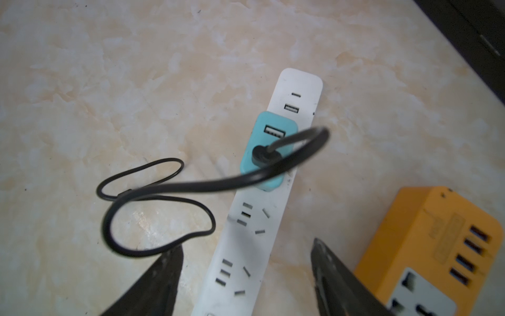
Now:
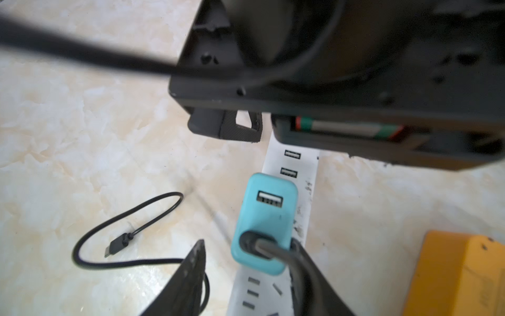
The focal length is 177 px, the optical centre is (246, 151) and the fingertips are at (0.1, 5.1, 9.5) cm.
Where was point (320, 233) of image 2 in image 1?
[308, 181]
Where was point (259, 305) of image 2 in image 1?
[250, 223]
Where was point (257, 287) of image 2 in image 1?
[249, 210]
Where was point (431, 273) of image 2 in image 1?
[396, 216]
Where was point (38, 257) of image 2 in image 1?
[69, 178]
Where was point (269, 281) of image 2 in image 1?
[260, 206]
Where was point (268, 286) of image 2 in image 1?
[258, 210]
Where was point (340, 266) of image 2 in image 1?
[321, 208]
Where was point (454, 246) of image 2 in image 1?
[419, 195]
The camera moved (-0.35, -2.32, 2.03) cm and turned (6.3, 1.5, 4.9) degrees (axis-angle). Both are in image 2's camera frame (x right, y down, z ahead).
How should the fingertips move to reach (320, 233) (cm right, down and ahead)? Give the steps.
Match in image 1: (308, 181)
Lens distortion: small
Corrected for the turn = (308, 181) rotated by (-6.3, -1.5, -4.9) degrees = (307, 196)
Disparity in y = 196 - 233 = -37 px
Pixels from centre = 196 - 151 = 45 px
Depth = (focal length * move down - pixels from centre * move ahead) / disparity = (177 * (-2.32) - 45 * 2.03) / (-37) = (-410.64 - 91.35) / (-37) = -501.99 / (-37) = 13.6 cm
Right of the camera: about 5.7 cm
Down from the camera: about 5.9 cm
From the fingertips = (right, down, depth) - fingertips = (5.7, 5.9, 13.6) - (0.1, 5.1, 9.5) = (5.6, 0.8, 4.1) cm
Between the fingers? no
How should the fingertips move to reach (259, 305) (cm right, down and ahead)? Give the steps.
Match in image 1: (250, 223)
Lens distortion: small
Corrected for the turn = (250, 223) rotated by (-6.3, -1.5, -4.9) degrees = (253, 246)
Disparity in y = 246 - 305 = -59 px
Pixels from centre = 246 - 151 = 95 px
Depth = (focal length * move down - pixels from centre * move ahead) / disparity = (177 * (-2.32) - 95 * 2.03) / (-59) = (-410.64 - 192.85) / (-59) = -603.49 / (-59) = 10.2 cm
Right of the camera: about 0.8 cm
Down from the camera: about 8.3 cm
From the fingertips = (right, down, depth) - fingertips = (0.8, 8.3, 10.2) - (0.1, 5.1, 9.5) = (0.7, 3.2, 0.7) cm
Between the fingers? no
